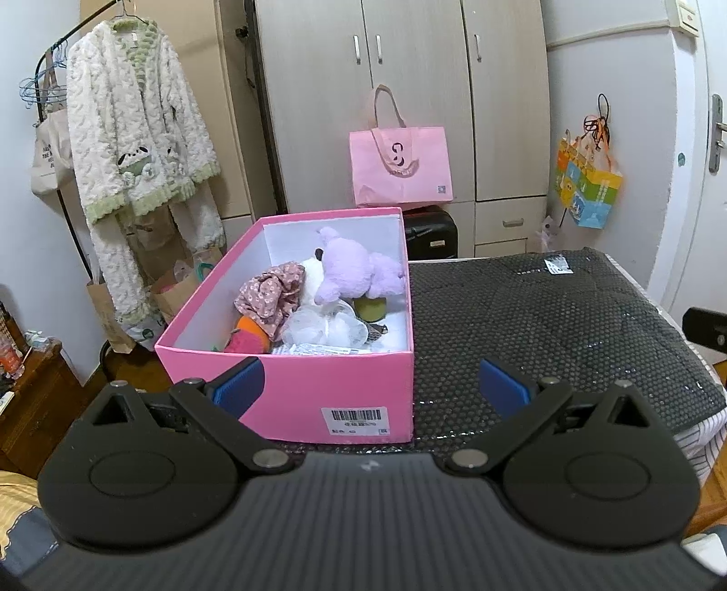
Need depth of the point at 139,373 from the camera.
125.3 centimetres

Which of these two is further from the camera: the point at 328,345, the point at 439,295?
the point at 439,295

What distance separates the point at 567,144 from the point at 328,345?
101.5 centimetres

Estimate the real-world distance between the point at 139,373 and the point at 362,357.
151.1 centimetres

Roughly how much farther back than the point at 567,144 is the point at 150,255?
36.6 centimetres

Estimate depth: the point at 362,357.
21.7 centimetres

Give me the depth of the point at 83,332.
108.6 centimetres

